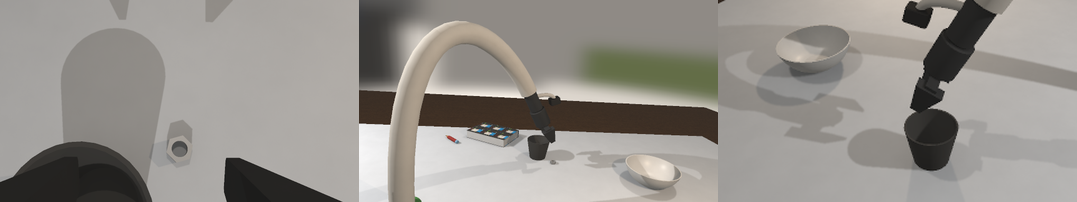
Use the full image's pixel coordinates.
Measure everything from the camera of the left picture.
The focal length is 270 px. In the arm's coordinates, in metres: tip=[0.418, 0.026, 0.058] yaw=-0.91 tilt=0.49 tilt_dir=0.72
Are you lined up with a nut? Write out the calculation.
Nut: at (187, 145)
Spot straight below the gripper: (157, 167)
Error right in the image ≈ 0.024 m
Error up in the image ≈ 0.018 m
Image right, in the arm's axes = (cos(yaw), sin(yaw)) = (cos(-0.91), sin(-0.91)) = (0.614, -0.790)
Image up, in the arm's axes = (-sin(yaw), cos(yaw)) = (0.790, 0.614)
Move = error right × image right + error up × image up = 0.024 × (0.614, -0.790) + 0.018 × (0.790, 0.614) = (0.029, -0.008) m
New position = tip + move = (0.418, 0.026) + (0.029, -0.008) = (0.447, 0.018) m
Distance to move = √(0.029² + (-0.008)²) = 0.030 m
Lined up (within 0.02 m)? 0.030 ≥ 0.02, so no
